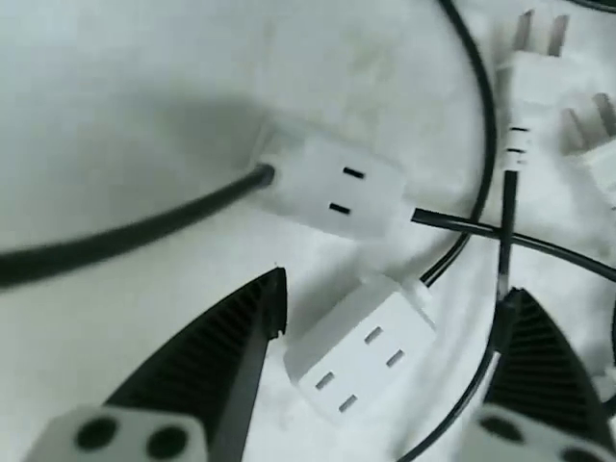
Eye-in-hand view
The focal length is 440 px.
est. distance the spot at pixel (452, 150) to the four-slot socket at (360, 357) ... 0.079m
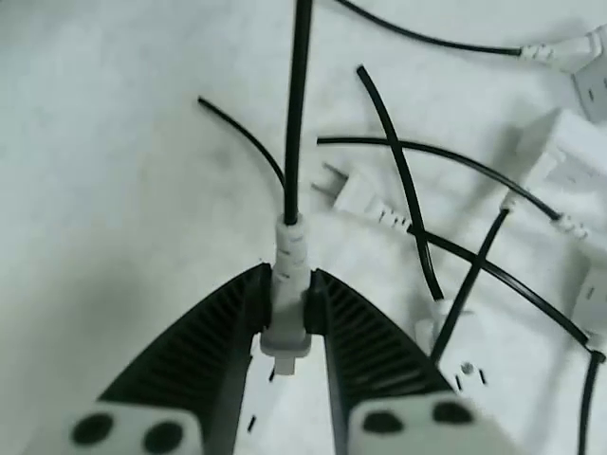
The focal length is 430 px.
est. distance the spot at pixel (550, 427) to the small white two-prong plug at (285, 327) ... 0.173m
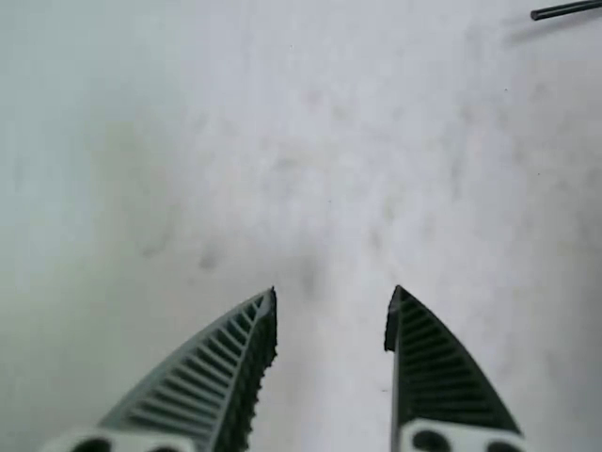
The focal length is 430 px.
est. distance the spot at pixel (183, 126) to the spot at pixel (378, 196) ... 0.079m
